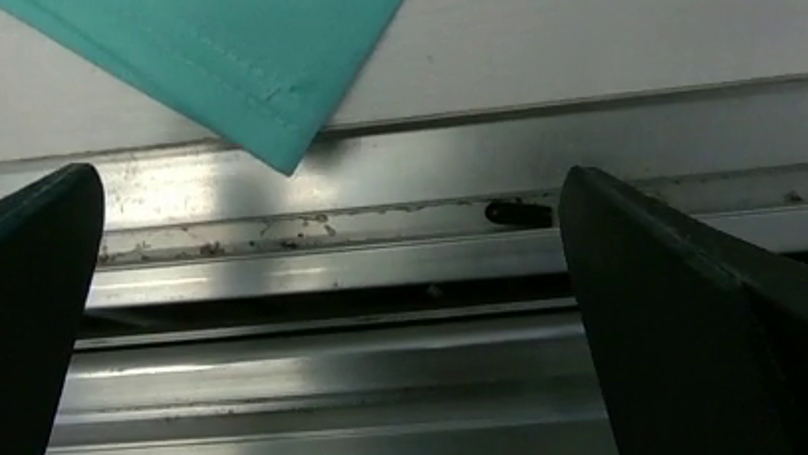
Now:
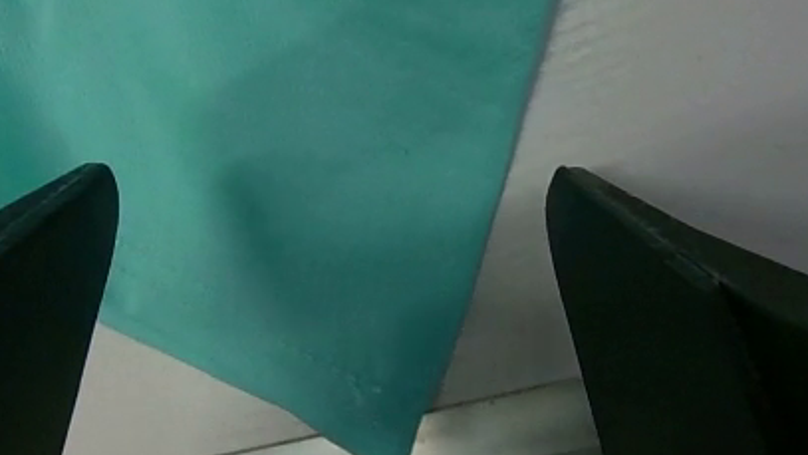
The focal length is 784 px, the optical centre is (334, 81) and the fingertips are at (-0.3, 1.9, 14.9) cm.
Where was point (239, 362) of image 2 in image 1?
[141, 55]
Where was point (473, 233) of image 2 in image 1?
out of view
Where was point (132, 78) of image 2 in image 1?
out of view
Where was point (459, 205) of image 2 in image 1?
out of view
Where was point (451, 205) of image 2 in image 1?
out of view
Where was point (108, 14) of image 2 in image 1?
out of view
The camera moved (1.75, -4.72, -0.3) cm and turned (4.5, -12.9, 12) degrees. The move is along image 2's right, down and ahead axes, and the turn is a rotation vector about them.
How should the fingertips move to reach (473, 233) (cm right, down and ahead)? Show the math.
Match in image 1: out of view, so can't triangulate
Depth by eye ~ 16.2 cm
Right of the camera = (x - centre x) * depth / focal length = (473 - 334) * 16.2 / 784 = 2.9 cm
Down from the camera = (y - centre y) * depth / focal length = (233 - 81) * 16.2 / 784 = 3.1 cm
Offset = (right, down, depth) - fingertips = (2.9, 3.1, 16.2) - (-0.3, 1.9, 14.9) = (3.2, 1.2, 1.3) cm
If I closed now, would that point be between the fingertips? maybe
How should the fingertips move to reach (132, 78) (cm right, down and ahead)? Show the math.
Match in image 1: out of view, so can't triangulate
Depth by eye ~ 19.5 cm
Right of the camera = (x - centre x) * depth / focal length = (132 - 334) * 19.5 / 784 = -5.0 cm
Down from the camera = (y - centre y) * depth / focal length = (78 - 81) * 19.5 / 784 = -0.1 cm
Offset = (right, down, depth) - fingertips = (-5.0, -0.1, 19.5) - (-0.3, 1.9, 14.9) = (-4.7, -2.0, 4.6) cm
If I closed now, would that point be between the fingertips? no
